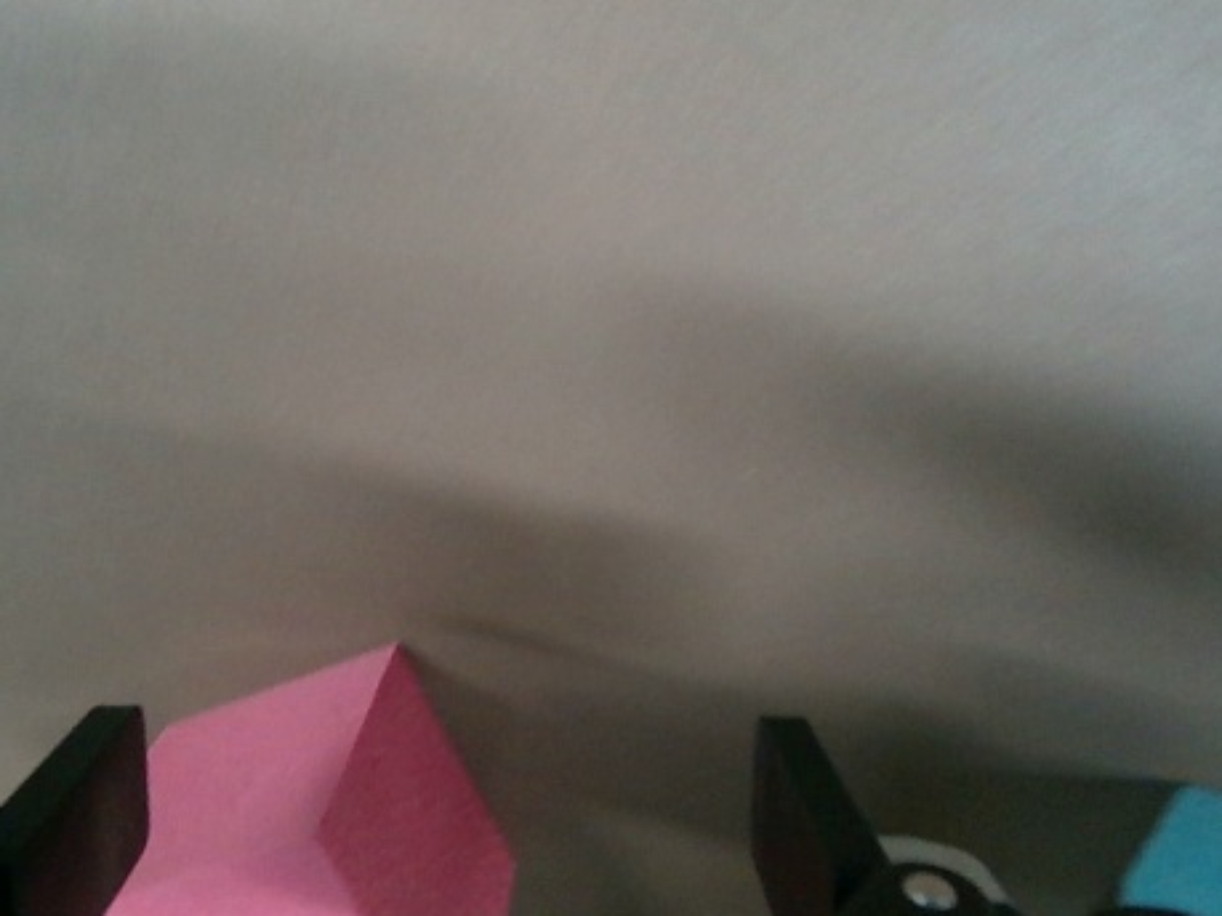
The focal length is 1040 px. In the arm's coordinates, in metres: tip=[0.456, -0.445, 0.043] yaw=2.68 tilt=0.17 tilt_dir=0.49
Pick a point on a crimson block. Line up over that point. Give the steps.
Crimson block: at (299, 872)
Going straight down, the gripper lands at: (491, 622)
Gap right in the image ≈ -0.022 m
Gap up in the image ≈ -0.013 m
Image right, in the arm's axes = (cos(yaw), sin(yaw)) = (cos(2.68), sin(2.68)) = (-0.895, 0.445)
Image up, in the arm's axes = (-sin(yaw), cos(yaw)) = (-0.445, -0.895)
Move = gap right × image right + gap up × image up = -0.022 × (-0.895, 0.445) + (-0.013) × (-0.445, -0.895) = (0.025, 0.002) m
Target = tip + move = (0.456, -0.445) + (0.025, 0.002) = (0.481, -0.443) m
Distance to move = √(0.025² + 0.002²) = 0.025 m
Lined up before the move (within 0.02 m)? 0.025 ≥ 0.02, so no
